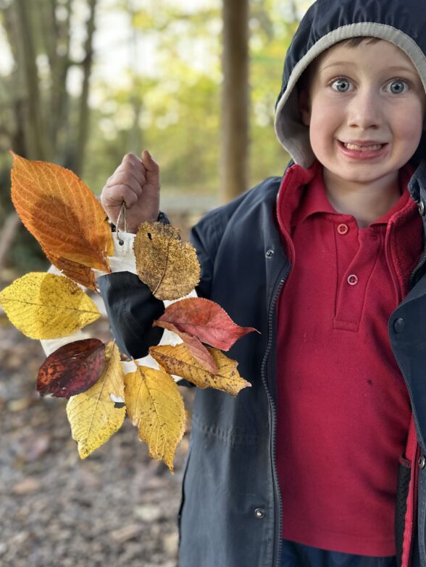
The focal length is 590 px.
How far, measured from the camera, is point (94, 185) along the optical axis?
839 centimetres

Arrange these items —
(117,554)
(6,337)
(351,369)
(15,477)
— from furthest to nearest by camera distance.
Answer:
(6,337) → (15,477) → (117,554) → (351,369)

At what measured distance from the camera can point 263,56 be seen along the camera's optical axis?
13.9 ft

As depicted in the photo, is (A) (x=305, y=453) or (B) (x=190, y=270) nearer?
(B) (x=190, y=270)

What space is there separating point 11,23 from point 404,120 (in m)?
4.68

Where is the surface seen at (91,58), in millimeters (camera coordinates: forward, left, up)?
(4630, 931, 1727)

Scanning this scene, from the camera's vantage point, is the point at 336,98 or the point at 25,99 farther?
the point at 25,99

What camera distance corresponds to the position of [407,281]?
1123 mm

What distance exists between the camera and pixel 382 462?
47.1 inches

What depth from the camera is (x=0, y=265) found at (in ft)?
14.8

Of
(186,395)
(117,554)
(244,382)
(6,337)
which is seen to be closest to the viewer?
(244,382)

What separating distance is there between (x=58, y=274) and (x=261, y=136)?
26.7ft

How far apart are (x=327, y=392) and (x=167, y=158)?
958cm

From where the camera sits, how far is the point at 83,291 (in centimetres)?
98

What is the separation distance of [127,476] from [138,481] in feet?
0.21

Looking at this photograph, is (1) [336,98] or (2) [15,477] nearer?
(1) [336,98]

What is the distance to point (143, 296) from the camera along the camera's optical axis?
98 centimetres

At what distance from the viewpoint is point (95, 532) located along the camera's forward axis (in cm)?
236

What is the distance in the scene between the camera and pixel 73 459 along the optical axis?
2.84 meters

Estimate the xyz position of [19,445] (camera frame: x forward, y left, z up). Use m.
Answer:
(2.96, 0.96, -0.81)

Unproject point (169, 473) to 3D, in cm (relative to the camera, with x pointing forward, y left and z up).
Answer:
(271, 20, -87)

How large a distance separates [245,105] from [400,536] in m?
2.27

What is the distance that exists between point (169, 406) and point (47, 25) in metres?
4.62
